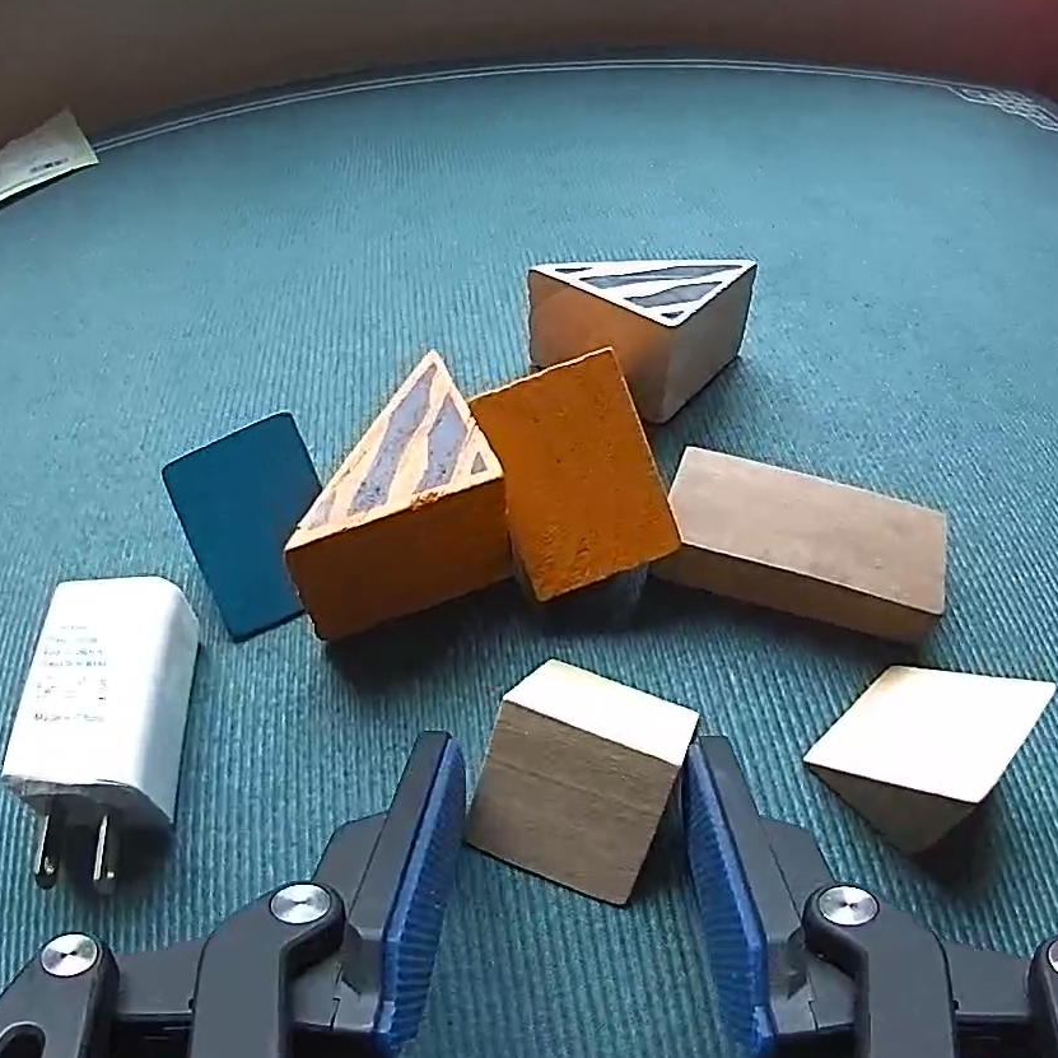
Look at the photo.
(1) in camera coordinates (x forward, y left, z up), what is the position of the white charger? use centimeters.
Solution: (11.6, 7.9, -2.7)
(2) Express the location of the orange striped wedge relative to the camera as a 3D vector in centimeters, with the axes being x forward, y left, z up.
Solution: (13.3, 2.9, 0.6)
